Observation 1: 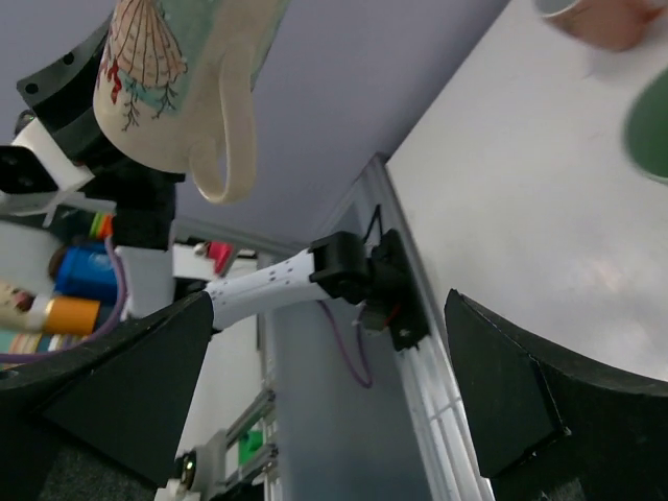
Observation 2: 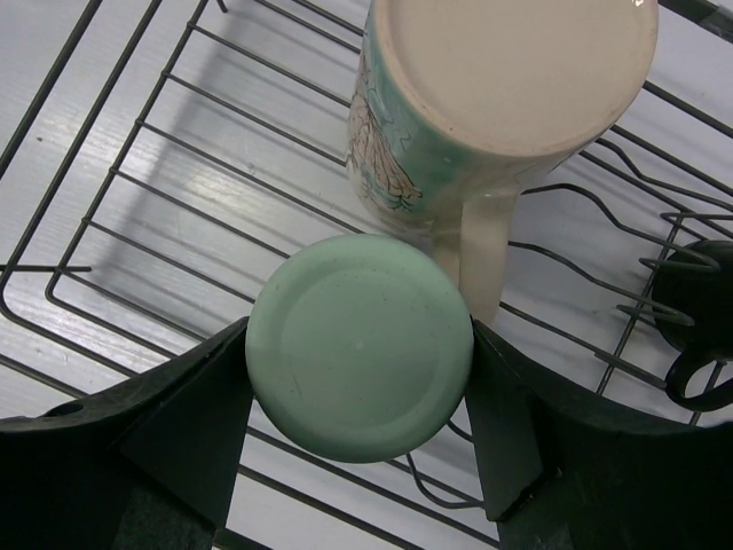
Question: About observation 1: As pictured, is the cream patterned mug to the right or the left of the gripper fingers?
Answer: Left

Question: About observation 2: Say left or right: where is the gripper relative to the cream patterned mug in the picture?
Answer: Left

